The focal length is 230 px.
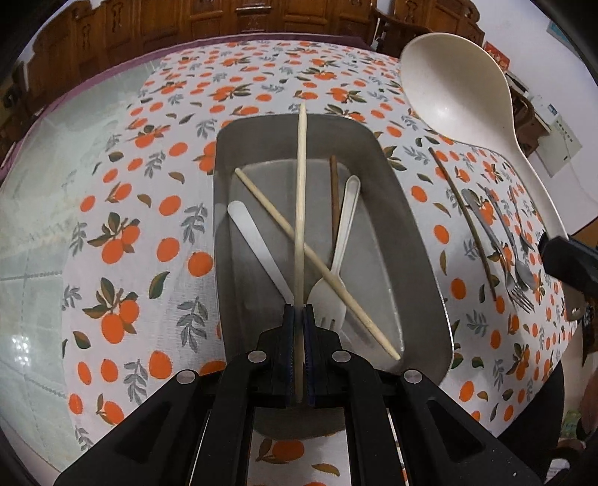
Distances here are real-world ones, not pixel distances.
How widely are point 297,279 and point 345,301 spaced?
0.036m

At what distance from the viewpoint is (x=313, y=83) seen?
277mm

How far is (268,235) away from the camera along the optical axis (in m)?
0.173

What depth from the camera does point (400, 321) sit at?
0.160 meters

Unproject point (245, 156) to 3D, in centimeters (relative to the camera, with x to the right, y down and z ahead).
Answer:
(-4.6, -8.5, 18.2)

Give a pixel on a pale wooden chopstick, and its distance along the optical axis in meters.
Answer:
[301,194], 0.143 meters

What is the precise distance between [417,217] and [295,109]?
0.625ft

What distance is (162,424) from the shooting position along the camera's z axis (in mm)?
45

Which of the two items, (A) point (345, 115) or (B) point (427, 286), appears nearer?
(B) point (427, 286)

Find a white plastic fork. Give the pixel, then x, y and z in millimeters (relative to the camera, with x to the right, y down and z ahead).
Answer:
(338, 262), at (30, 6, 168)

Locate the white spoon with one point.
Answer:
(456, 82)

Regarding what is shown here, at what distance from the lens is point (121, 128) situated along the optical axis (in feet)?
0.695

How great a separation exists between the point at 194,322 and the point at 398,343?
152mm

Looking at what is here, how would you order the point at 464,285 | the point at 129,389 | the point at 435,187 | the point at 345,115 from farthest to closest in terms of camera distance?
1. the point at 345,115
2. the point at 435,187
3. the point at 464,285
4. the point at 129,389

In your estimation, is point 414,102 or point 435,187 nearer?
point 414,102

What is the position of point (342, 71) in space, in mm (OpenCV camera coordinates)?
(80, -332, 313)

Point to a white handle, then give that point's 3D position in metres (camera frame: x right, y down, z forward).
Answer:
[254, 243], at (-0.032, -0.008, 0.166)

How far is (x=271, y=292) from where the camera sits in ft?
0.519

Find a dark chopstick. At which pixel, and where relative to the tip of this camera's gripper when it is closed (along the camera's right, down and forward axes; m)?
(470, 222), offset (0.200, -0.072, 0.080)

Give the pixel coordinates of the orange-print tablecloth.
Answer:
[150, 224]

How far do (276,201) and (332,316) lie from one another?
0.334ft

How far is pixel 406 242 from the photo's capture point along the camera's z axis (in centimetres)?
14.6

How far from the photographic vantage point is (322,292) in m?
0.144
